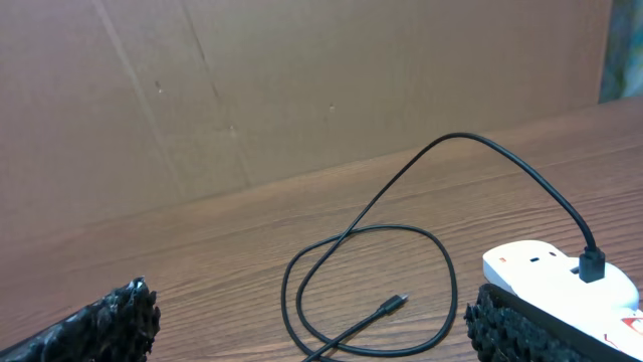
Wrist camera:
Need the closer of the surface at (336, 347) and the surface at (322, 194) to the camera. the surface at (336, 347)
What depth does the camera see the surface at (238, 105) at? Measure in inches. 23.4 inches
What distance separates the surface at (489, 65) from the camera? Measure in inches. 22.1 inches
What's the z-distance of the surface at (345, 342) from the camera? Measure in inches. 11.4 inches
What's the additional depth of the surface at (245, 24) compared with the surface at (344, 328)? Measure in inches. 9.3 inches
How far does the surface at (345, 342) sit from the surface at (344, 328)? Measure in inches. 0.6 inches
